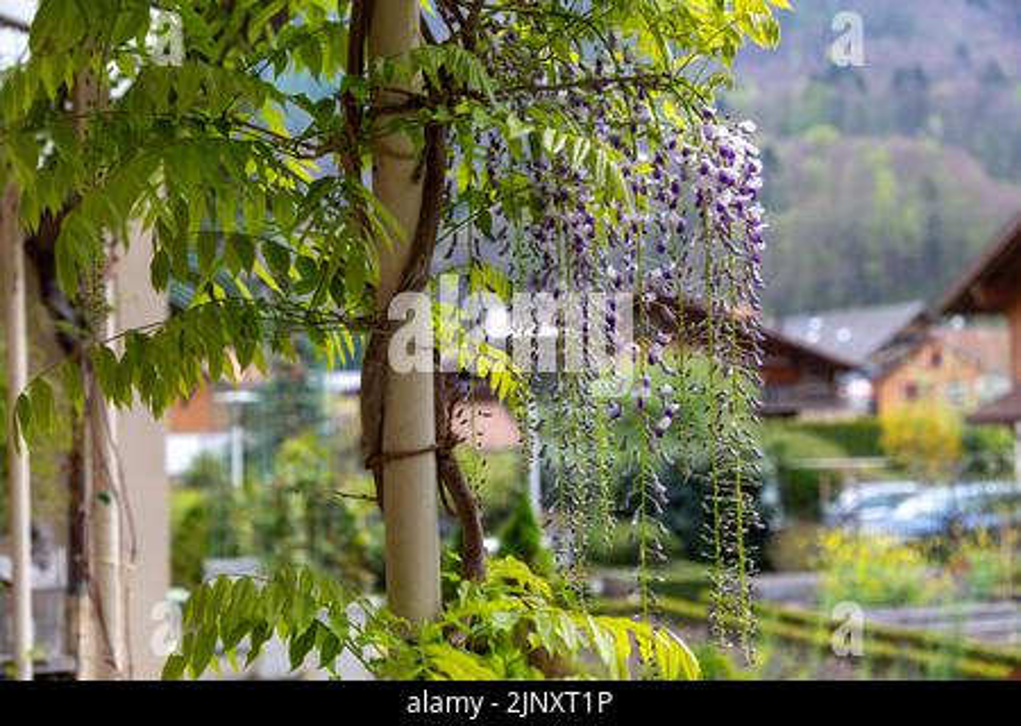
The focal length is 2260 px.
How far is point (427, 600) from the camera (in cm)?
339.5
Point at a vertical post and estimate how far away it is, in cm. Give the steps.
Position in the image: (100, 477)
Edge pixels: (87, 73), (105, 677)
Span in pixels = sqrt((105 - 87)**2 + (677 - 73)**2) = 604 px
Real span ~ 130.0 cm
Distance = focal length * real span / span in pixels = 2260 * 130.0 / 604 = 486.4 cm
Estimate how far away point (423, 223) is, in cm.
338.1
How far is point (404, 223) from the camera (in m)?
3.396
